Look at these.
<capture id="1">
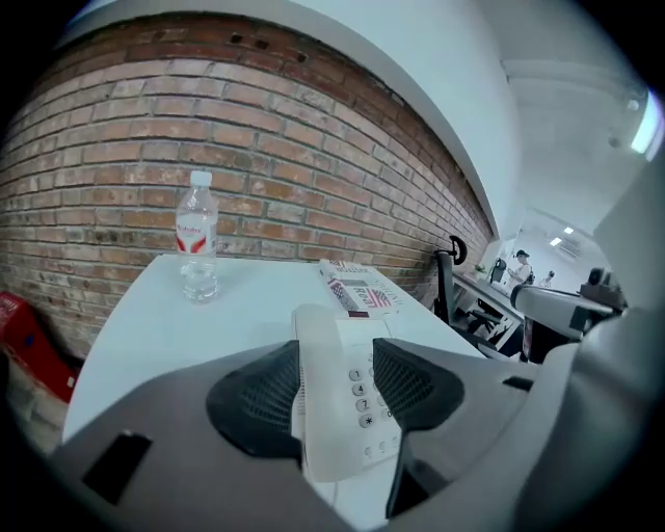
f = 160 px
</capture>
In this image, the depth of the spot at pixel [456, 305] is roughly 218.6 centimeters.
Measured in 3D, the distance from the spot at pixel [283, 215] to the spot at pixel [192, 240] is 29.1 centimeters.
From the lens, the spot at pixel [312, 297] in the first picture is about 38.3 centimeters away.
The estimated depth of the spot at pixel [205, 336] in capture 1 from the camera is 19.4 centimeters.
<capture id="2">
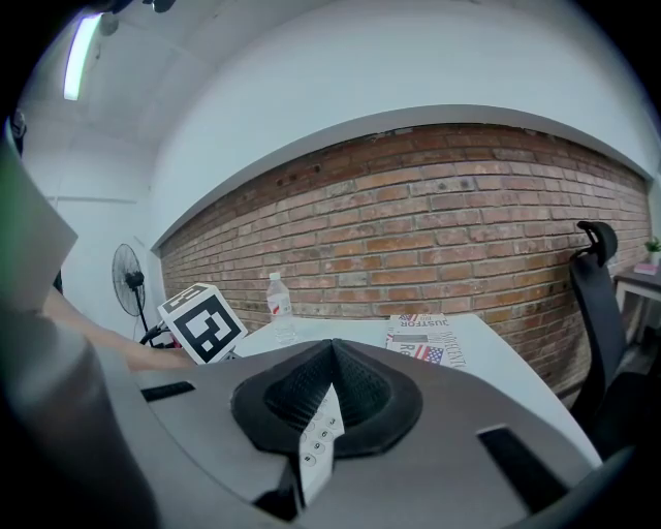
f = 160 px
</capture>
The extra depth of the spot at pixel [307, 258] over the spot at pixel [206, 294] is 50.9 centimeters.
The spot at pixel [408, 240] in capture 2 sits 50.0 centimeters from the camera.
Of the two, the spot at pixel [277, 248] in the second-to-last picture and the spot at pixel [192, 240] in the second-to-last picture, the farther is the spot at pixel [277, 248] in the second-to-last picture.
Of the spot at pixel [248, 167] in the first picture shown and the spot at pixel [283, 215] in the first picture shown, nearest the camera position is the spot at pixel [248, 167] in the first picture shown.
